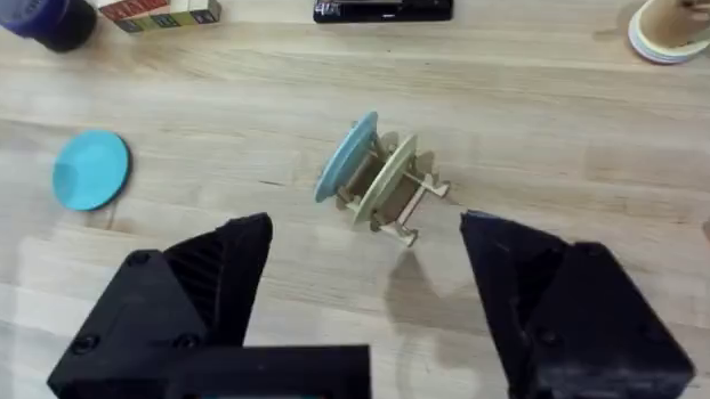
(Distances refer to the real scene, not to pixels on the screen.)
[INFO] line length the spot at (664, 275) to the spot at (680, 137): 153 mm
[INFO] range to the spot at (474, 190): 477 mm
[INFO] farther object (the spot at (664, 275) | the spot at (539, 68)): the spot at (539, 68)
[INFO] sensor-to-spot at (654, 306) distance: 415 mm
